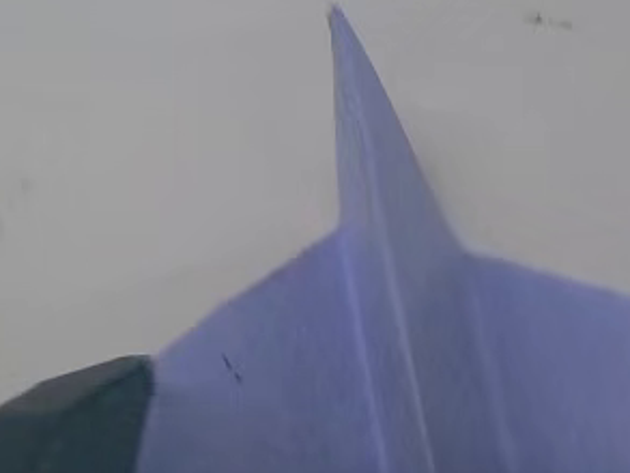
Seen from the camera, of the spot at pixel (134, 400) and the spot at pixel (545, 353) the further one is the spot at pixel (545, 353).
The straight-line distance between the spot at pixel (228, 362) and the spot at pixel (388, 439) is 0.025 m.
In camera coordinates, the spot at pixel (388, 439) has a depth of 0.104 m.
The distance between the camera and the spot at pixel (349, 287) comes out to 0.121 m.
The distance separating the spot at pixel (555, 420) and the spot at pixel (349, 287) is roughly 0.034 m.
